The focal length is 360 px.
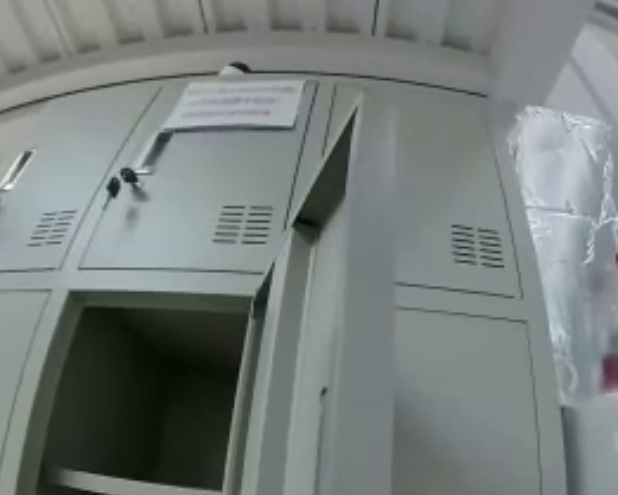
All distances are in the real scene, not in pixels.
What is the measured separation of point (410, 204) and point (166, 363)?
0.574m

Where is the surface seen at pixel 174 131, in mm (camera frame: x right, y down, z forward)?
(-213, -192, 590)

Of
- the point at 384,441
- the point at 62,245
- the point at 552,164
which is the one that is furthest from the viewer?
the point at 552,164

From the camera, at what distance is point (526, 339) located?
13.65 inches

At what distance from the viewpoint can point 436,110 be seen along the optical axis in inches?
24.06

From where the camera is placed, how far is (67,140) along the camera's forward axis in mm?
620

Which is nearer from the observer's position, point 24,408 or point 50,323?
point 24,408

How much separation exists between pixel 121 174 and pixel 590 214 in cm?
72.4

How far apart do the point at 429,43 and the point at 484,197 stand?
139.3 cm

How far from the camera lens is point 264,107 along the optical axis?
614mm

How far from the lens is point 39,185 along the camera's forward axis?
55.2 cm

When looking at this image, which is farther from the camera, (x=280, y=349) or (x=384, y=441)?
(x=280, y=349)

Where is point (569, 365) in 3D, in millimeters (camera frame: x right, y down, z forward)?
(337, 132, 375)

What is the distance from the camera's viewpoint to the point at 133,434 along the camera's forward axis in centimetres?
54.8

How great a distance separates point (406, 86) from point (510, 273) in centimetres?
41.5

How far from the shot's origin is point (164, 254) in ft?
1.433

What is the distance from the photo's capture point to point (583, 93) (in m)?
1.653

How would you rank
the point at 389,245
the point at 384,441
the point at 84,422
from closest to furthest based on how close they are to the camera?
1. the point at 384,441
2. the point at 389,245
3. the point at 84,422

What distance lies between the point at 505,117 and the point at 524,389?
1.769 ft

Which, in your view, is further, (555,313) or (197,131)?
(197,131)

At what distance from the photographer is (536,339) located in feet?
1.136

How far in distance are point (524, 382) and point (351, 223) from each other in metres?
0.308

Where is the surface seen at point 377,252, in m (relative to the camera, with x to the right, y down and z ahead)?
(0.025, 0.001, 0.132)
